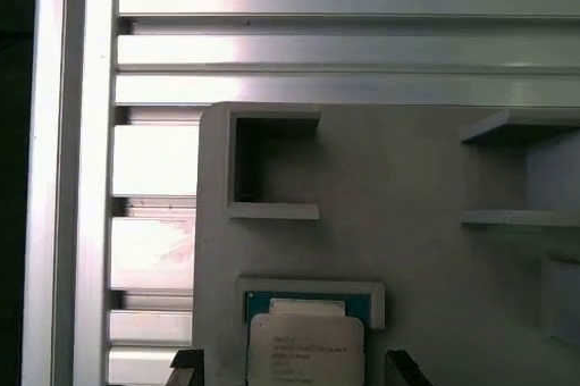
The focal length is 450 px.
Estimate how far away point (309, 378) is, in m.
0.166
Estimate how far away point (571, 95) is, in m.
0.190
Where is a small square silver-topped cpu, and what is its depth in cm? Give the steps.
Position in the image: (305, 374)
Endpoints: (248, 365), (363, 365)
Apparent size = 363 - 248 = 115 px
Real size ≈ 4.3 cm
Distance = focal length × real size / apparent size = 450 × 4.3 / 115 = 16.8 cm
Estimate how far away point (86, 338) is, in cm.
19.2
